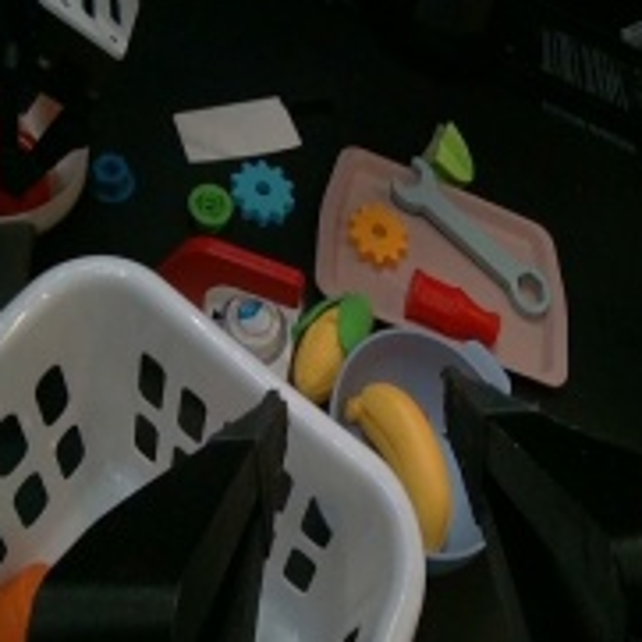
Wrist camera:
Q1. Give me the direct distance from the pink tray at (356, 189) to the white basket at (111, 477). I need it in centimeters. Just the number.
A1. 30.1

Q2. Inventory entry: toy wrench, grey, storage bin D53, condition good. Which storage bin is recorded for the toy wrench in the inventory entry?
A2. Bin D53

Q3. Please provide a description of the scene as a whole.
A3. Several colourful toy items are spread over a dark surface, with a white perforated basket in the foreground and a toy banana in a bluish-grey bowl beside it. Behind them, a pink tray holds a grey toy wrench, an orange gear and a red object. A blue gear, a green round piece and a white rectangular item lie nearby, and the dark jaws of a gripper extend into the foreground.

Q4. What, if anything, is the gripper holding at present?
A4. Nothing; its jaws are open

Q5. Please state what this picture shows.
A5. The picture shows an open black gripper above a dark surface with a white basket, a bowl containing a toy banana, a pink tray and various colourful toys.

